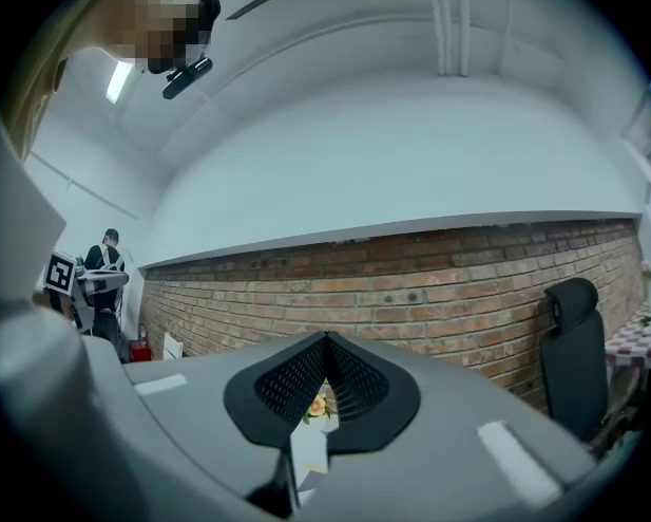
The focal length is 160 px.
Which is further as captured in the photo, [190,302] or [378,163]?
[190,302]

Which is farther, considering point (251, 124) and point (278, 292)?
point (251, 124)

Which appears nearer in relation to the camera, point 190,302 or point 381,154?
point 381,154

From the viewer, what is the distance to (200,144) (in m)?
1.51

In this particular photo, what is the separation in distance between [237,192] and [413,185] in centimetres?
88.3

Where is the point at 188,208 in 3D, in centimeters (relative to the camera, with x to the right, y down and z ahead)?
(-116.2, -42.8, 106.2)

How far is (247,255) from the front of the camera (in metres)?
0.83

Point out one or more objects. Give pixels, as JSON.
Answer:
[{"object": "black chair", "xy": [576, 350]}, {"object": "flowers", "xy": [318, 405]}]

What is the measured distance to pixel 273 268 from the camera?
2.413 feet

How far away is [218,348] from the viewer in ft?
2.38

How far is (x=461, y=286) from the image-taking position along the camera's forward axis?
0.45m

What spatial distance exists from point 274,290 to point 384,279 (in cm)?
47.3

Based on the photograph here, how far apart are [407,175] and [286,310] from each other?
705 mm

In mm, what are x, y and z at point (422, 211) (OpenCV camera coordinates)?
(300, -150, 430)

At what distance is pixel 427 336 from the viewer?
0.45 meters

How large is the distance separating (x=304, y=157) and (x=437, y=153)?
1.933 feet

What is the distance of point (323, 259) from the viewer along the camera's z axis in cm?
66.0

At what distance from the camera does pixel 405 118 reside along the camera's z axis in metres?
0.56
